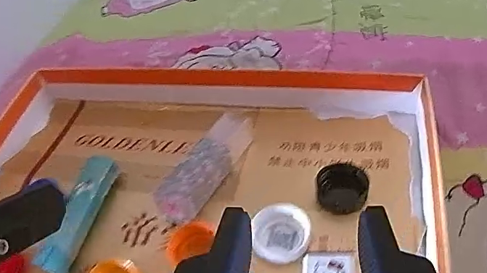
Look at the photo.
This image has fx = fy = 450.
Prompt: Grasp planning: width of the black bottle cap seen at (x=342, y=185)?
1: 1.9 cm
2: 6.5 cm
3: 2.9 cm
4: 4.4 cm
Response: 3: 2.9 cm

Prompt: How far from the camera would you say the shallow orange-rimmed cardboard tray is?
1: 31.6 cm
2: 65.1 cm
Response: 1: 31.6 cm

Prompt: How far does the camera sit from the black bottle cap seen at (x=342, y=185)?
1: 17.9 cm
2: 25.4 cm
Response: 2: 25.4 cm

